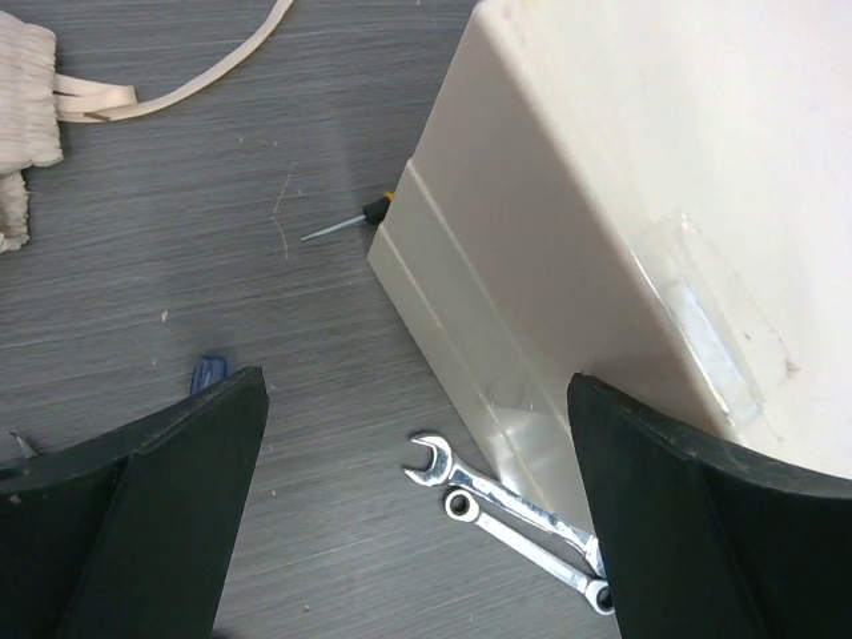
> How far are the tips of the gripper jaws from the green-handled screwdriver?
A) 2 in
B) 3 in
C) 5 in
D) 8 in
D
